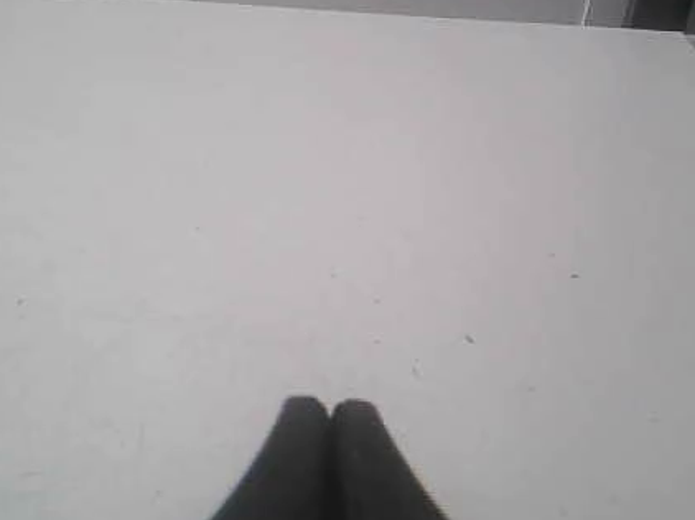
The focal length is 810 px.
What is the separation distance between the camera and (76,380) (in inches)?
13.57

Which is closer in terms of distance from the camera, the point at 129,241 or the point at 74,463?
the point at 74,463

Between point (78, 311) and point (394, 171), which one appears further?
point (394, 171)

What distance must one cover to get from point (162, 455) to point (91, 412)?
0.125ft

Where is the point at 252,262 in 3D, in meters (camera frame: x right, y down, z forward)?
(-0.049, 0.001, 0.418)

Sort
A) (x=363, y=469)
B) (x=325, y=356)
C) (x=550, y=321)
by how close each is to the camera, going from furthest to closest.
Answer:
(x=550, y=321), (x=325, y=356), (x=363, y=469)

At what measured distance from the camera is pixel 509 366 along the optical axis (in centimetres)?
37.0

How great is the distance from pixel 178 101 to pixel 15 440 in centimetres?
29.9

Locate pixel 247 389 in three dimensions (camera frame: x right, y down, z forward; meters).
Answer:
(-0.043, 0.055, 0.348)

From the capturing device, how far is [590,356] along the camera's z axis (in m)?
0.380

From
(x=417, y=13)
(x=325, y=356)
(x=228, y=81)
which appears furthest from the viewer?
(x=417, y=13)

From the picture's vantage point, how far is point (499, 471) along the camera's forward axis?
32.3 cm

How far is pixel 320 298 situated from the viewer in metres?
0.398

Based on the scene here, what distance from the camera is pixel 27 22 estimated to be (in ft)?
2.134

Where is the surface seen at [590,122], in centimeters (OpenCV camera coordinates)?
(16.9, -9.6, 57.0)

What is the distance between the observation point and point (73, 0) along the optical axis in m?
0.693

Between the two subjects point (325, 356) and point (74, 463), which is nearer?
point (74, 463)

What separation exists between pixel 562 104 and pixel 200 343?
13.75 inches

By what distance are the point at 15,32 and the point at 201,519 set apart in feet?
1.571

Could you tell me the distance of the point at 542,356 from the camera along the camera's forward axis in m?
0.378

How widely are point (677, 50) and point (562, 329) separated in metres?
0.402

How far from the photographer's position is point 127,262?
41.1 cm

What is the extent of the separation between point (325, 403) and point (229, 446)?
1.77 inches
